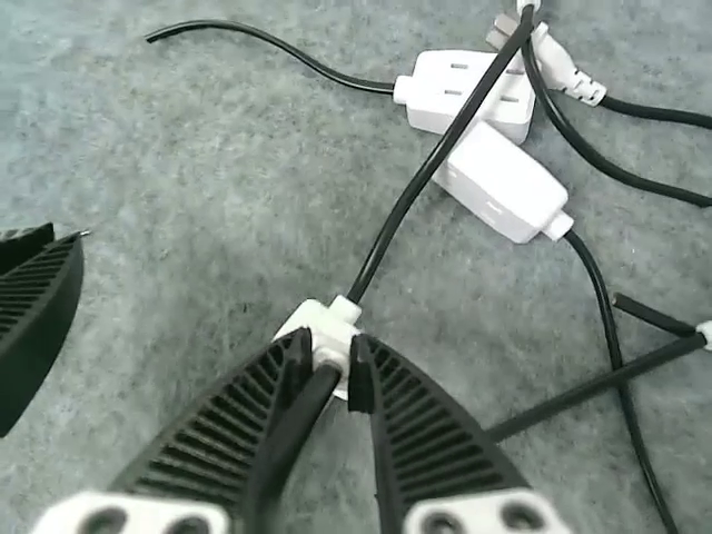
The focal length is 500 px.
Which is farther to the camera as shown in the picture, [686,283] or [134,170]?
[134,170]

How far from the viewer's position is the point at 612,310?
19.5 cm

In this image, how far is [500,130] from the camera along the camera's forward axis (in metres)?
0.20

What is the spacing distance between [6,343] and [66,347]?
11.2 cm

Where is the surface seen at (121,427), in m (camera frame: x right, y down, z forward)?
(-0.102, 0.066, 0.209)

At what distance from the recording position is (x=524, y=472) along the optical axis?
18.7 cm

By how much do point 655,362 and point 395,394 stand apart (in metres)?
0.12

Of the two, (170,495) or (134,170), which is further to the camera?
(134,170)

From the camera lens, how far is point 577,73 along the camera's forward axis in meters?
0.20

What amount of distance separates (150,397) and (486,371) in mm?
138

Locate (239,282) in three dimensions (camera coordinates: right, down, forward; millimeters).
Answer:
(-55, 6, 215)

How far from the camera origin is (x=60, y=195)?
0.23 m

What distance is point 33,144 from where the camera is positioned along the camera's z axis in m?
0.24

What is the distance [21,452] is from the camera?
21.1 centimetres

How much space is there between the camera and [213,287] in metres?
0.22

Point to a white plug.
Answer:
(324, 324)

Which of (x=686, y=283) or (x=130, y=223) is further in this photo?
(x=130, y=223)

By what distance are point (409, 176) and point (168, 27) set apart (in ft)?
0.46
